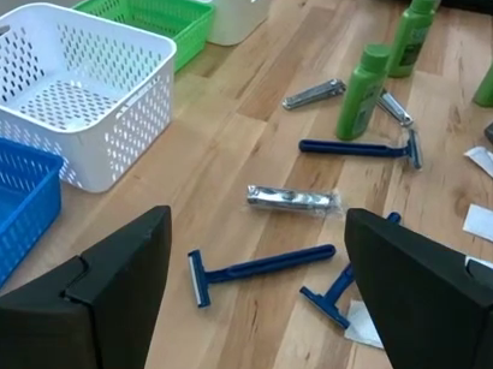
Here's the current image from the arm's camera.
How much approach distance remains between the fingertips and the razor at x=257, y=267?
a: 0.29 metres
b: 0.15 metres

b

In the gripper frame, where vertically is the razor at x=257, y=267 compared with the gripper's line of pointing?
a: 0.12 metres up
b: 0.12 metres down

b

